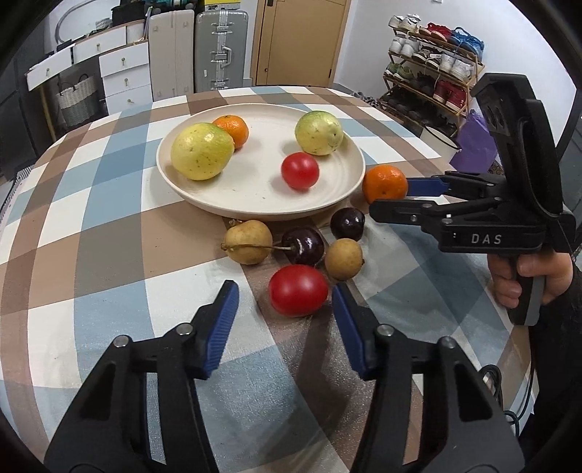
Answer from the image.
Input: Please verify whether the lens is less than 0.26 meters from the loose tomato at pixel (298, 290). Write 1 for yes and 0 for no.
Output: 1
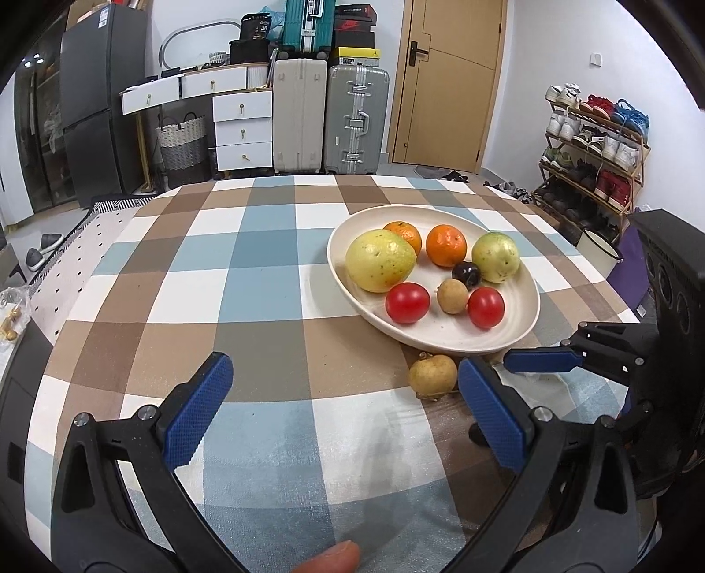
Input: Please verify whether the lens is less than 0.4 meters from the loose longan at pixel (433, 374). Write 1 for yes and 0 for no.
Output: 1
